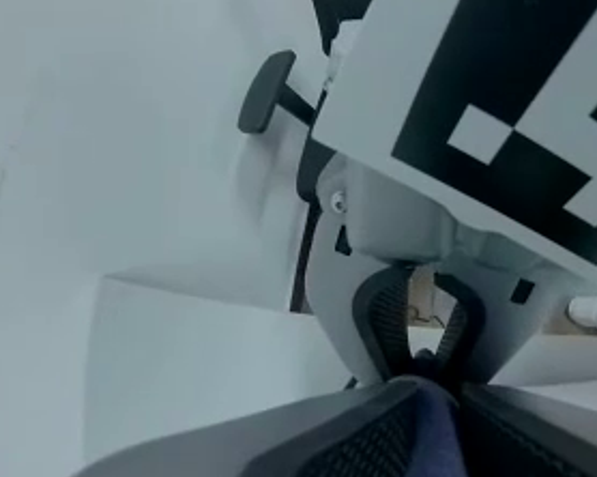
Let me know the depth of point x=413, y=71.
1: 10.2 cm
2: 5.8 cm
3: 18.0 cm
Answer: 2
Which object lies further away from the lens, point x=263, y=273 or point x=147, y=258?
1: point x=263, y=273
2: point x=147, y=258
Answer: 1
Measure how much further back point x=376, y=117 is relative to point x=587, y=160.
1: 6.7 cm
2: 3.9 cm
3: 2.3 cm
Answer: 3
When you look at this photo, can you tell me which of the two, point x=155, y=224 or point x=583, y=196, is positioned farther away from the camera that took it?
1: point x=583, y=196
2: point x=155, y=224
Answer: 2
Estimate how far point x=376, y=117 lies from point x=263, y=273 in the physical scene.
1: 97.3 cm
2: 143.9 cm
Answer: 1
